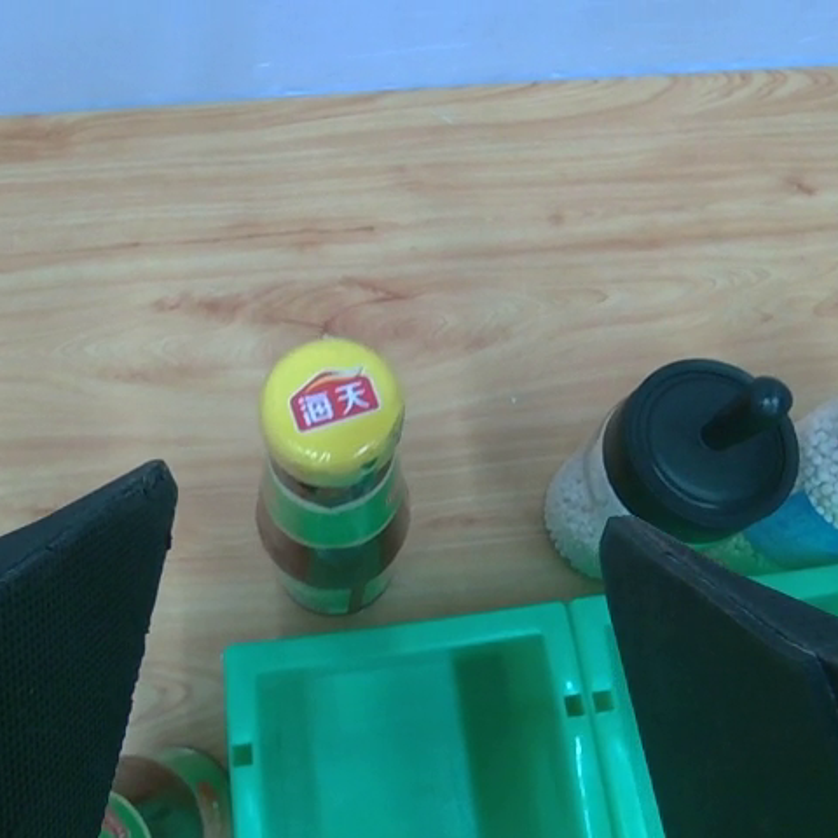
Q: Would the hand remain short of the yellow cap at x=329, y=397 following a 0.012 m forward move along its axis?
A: Yes
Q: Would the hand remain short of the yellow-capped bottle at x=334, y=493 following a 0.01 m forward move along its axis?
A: Yes
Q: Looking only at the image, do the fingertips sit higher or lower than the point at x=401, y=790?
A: Higher
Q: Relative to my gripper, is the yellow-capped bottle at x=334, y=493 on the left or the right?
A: Left
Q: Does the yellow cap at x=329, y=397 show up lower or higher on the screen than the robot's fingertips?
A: Higher
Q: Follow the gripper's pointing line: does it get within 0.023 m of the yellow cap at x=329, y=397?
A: Yes
